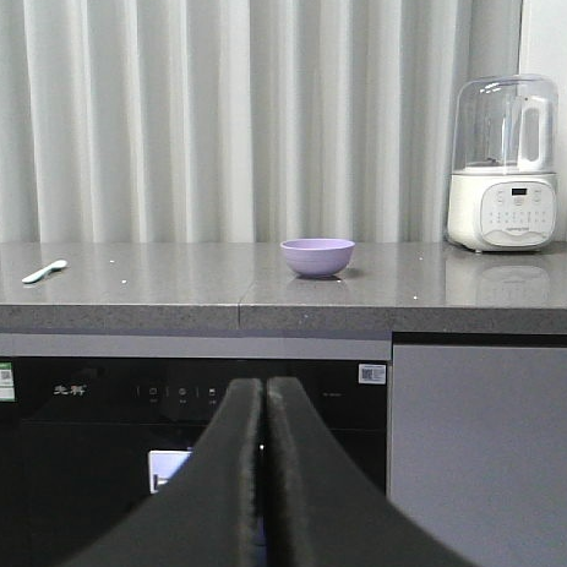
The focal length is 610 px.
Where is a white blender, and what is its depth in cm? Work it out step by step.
Position in the image: (502, 163)
Edges: (500, 251), (507, 77)
Apparent size = sqrt((507 - 500)^2 + (251 - 77)^2) = 174 px
Physical size: about 35.8 cm
Depth = focal length * physical size / apparent size = 610 * 35.8 / 174 = 125.5 cm
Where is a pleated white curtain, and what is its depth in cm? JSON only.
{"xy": [183, 119], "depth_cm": 148.9}
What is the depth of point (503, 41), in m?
1.421
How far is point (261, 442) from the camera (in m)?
0.097
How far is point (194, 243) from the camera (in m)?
1.536
